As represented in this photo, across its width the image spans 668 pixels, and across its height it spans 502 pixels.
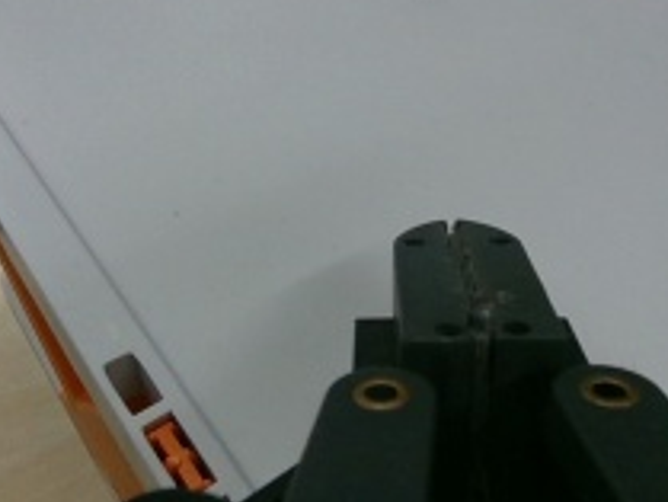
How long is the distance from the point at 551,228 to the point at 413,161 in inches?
1.20

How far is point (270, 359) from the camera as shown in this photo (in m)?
0.104

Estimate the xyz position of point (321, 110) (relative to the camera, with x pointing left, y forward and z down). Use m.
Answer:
(0.002, 0.148, -0.030)

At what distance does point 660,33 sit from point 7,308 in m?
0.285

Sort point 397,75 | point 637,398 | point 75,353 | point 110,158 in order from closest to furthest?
point 637,398 → point 75,353 → point 110,158 → point 397,75

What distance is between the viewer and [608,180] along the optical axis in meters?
0.136

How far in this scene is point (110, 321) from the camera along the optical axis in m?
0.107

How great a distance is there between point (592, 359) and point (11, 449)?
9.65 inches

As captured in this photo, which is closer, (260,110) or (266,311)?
(266,311)

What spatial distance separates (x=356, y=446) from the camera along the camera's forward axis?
6.1 centimetres

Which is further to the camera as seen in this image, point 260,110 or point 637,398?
point 260,110

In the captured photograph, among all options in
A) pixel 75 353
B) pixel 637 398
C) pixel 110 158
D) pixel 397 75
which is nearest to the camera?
pixel 637 398

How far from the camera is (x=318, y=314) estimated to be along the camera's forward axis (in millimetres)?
111

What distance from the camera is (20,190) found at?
12.5cm

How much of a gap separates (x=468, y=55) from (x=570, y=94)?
0.026 metres

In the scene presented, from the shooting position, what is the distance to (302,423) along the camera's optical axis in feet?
0.320

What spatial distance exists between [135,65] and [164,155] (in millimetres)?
32

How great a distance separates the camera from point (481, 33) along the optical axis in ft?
0.560

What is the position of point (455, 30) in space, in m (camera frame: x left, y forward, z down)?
(-0.031, 0.172, -0.056)

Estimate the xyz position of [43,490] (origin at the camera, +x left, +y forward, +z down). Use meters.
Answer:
(0.106, 0.266, 0.088)

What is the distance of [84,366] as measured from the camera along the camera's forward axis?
104 mm

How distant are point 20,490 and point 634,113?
24.6 centimetres

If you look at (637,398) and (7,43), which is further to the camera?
(7,43)
